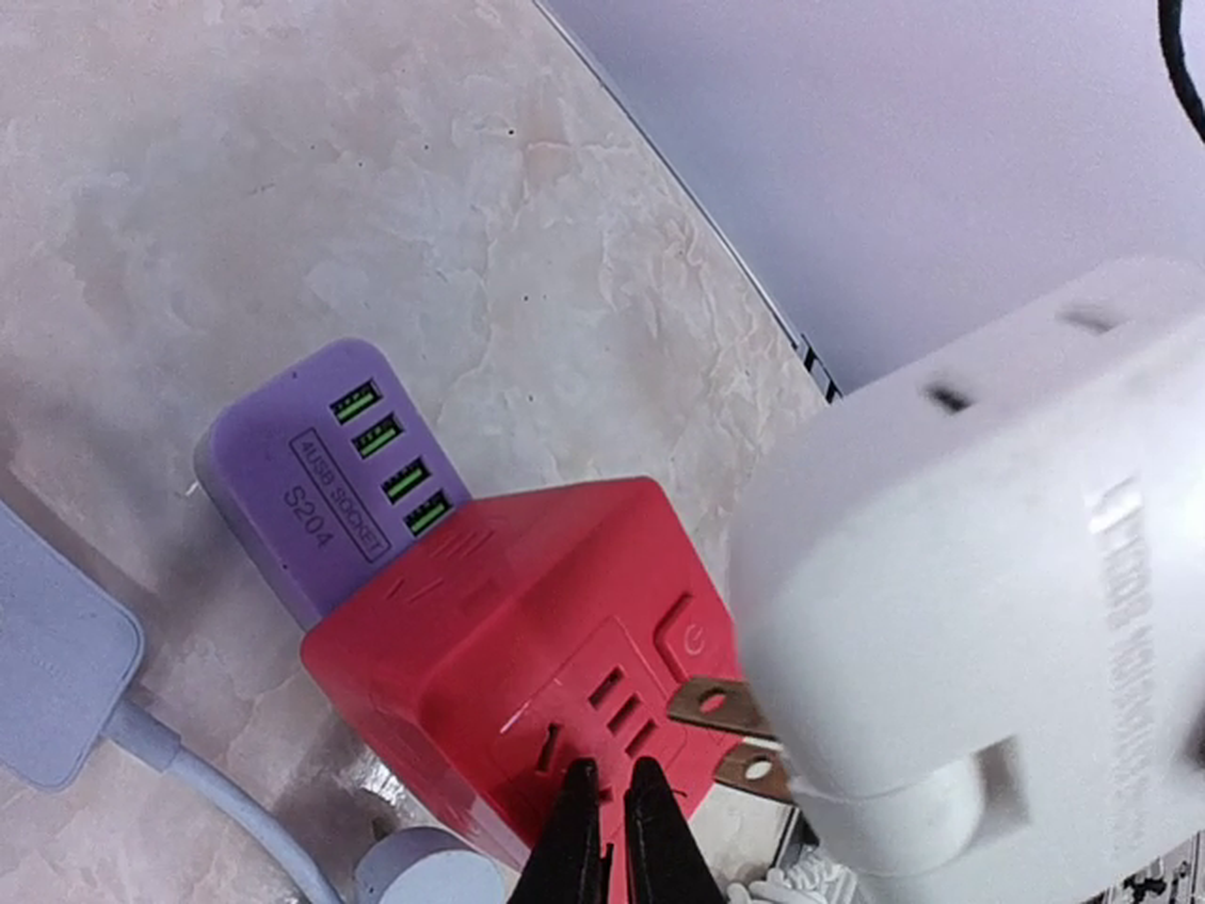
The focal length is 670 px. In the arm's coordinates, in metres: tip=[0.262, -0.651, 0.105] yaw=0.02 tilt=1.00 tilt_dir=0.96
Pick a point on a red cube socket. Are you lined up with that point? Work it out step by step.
Red cube socket: at (530, 641)
Going straight down, the gripper lands at: (612, 782)
Gap right in the picture ≈ -0.014 m
Gap up in the picture ≈ 0.022 m
Picture right, in the arm's axes = (cos(yaw), sin(yaw)) = (cos(0.02), sin(0.02)) = (1.000, 0.020)
Picture up, in the arm's axes = (-sin(yaw), cos(yaw)) = (-0.020, 1.000)
Move = gap right × picture right + gap up × picture up = -0.014 × (1.000, 0.020) + 0.022 × (-0.020, 1.000) = (-0.014, 0.022) m
Target = tip + move = (0.262, -0.651) + (-0.014, 0.022) = (0.248, -0.629) m
Length of the move = √((-0.014)² + 0.022²) = 0.026 m
Lined up (within 0.02 m)? 0.026 ≥ 0.02, so no
